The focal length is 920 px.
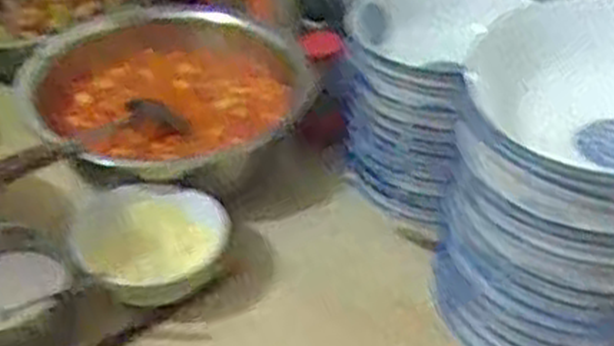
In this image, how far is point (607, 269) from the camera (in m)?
0.64

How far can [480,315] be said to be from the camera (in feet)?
2.40

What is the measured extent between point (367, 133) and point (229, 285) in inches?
7.45

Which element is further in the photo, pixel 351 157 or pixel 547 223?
pixel 351 157

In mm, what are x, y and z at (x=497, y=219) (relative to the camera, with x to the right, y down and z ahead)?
(136, 33, 657)

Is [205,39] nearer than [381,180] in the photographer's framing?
No

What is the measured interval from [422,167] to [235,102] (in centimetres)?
27.3

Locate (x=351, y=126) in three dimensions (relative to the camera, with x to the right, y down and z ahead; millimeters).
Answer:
(42, -44, 867)

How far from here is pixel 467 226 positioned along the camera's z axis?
0.69 metres

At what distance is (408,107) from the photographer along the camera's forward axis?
0.82 m

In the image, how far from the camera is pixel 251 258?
33.97 inches

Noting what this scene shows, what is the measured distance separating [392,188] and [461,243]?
0.19m

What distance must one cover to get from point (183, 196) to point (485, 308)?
311 millimetres

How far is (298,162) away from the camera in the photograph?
0.98 m

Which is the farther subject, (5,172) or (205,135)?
(205,135)

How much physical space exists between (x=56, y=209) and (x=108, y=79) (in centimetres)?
25.4

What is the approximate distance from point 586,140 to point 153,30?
21.07 inches

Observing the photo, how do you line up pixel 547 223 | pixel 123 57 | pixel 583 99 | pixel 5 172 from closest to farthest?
pixel 547 223 < pixel 583 99 < pixel 5 172 < pixel 123 57

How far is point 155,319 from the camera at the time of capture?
32.85 inches

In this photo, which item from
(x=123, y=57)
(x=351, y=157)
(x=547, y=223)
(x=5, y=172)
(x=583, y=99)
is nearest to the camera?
(x=547, y=223)

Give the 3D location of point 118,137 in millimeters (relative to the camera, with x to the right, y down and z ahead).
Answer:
(-196, -36, 963)

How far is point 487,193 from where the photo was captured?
0.65 meters

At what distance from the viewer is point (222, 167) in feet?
3.16
